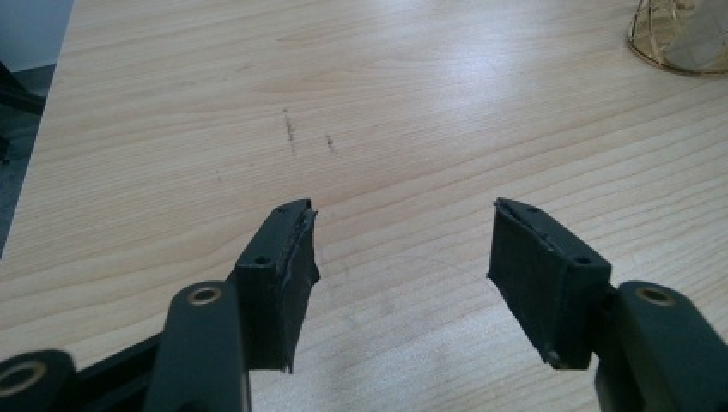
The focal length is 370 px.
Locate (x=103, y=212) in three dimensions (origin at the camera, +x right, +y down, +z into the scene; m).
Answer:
(-0.136, 0.003, 0.192)

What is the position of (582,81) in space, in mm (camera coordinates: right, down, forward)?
(138, -79, 234)

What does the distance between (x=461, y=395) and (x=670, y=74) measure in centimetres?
24.1

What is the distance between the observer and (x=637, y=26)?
24.2 cm

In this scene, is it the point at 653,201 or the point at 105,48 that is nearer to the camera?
the point at 653,201

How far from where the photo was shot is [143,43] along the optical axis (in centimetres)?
28.6

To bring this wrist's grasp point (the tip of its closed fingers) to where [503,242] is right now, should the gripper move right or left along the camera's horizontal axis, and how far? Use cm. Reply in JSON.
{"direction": "right", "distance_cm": 2.7}

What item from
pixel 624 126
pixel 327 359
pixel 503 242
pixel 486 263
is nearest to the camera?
pixel 503 242

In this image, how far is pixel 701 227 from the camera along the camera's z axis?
170 millimetres

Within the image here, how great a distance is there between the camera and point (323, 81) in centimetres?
24.7

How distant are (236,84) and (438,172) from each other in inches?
5.92

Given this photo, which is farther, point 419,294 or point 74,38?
point 74,38

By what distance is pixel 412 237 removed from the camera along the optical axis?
6.86 inches

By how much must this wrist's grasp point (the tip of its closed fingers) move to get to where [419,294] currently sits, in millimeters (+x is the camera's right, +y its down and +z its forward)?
(14, 30, 45)

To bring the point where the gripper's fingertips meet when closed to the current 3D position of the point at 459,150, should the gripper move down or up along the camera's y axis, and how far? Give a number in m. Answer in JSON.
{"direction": "up", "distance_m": 0.038}

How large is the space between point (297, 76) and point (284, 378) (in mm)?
189

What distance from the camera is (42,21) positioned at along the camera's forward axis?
1.04 meters

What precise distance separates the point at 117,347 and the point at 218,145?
0.380ft

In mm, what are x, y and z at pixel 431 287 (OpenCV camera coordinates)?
(29, 35, 160)

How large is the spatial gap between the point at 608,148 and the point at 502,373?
0.14 metres

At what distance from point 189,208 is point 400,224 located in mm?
108

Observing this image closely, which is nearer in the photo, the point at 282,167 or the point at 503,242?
the point at 503,242

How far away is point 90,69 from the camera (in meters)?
0.27

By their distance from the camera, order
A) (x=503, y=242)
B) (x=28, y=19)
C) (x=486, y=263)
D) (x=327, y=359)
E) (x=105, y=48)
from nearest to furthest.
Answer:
(x=503, y=242) < (x=327, y=359) < (x=486, y=263) < (x=105, y=48) < (x=28, y=19)

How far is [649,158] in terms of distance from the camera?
7.68 inches

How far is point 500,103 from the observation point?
0.23 m

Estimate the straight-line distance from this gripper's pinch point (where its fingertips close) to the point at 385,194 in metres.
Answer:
0.08
